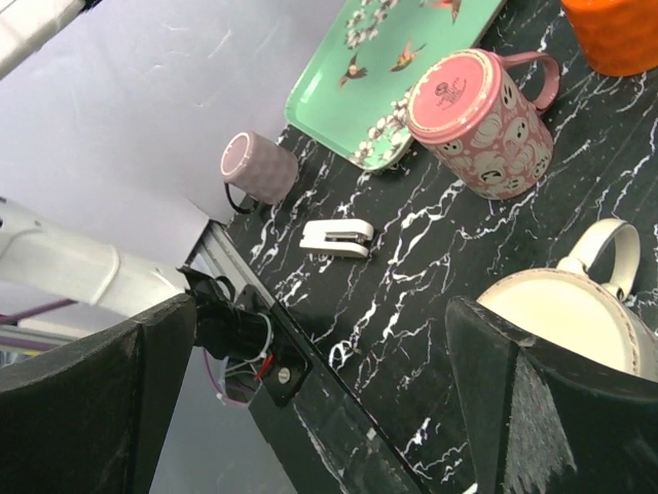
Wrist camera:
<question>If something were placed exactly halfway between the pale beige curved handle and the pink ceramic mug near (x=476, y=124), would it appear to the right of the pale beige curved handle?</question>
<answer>no</answer>
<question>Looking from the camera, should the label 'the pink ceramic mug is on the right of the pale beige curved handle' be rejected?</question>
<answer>yes</answer>
